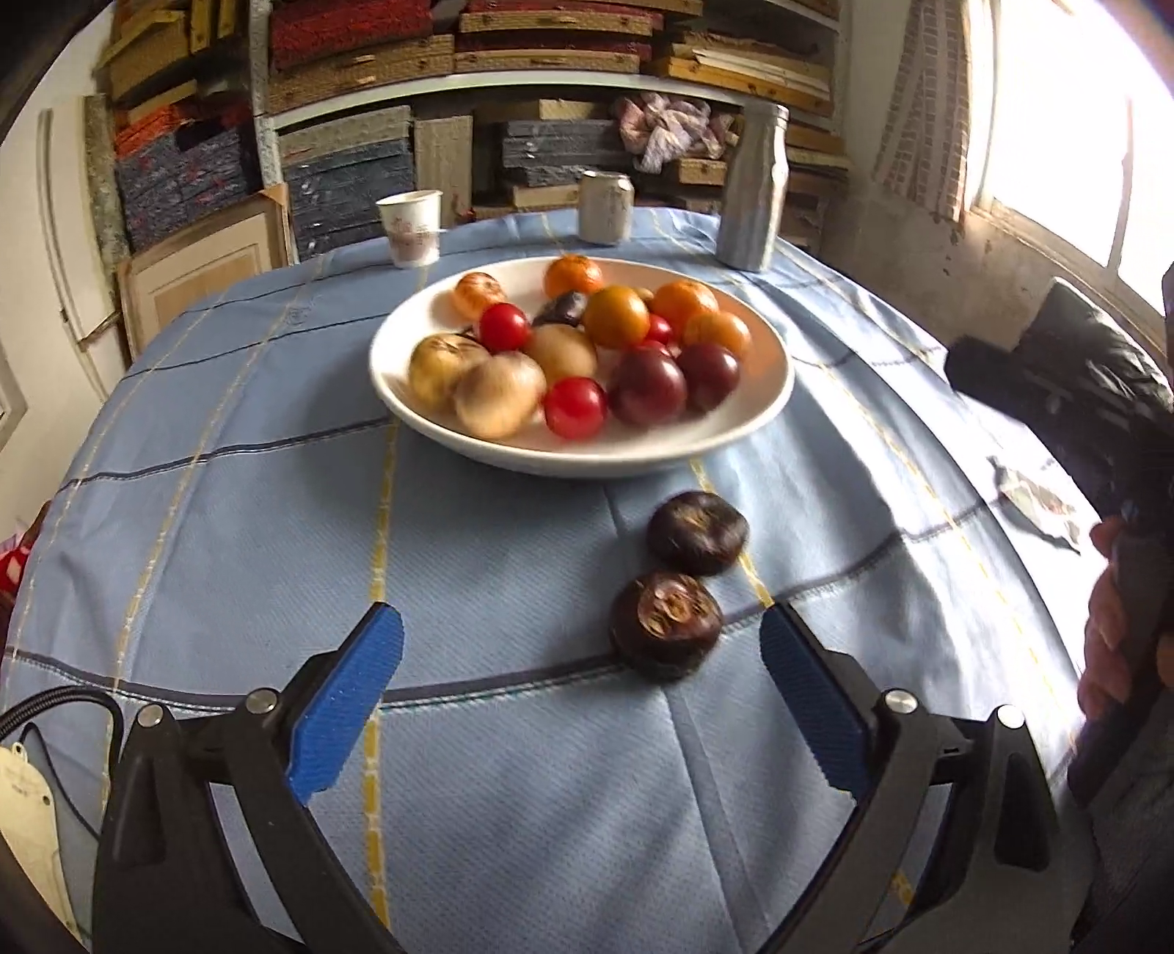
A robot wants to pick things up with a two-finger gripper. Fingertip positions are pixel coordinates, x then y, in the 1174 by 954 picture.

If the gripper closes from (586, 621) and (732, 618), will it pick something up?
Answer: Yes

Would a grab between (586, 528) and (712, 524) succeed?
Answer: No

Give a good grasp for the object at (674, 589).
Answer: [[611, 561], [745, 608]]

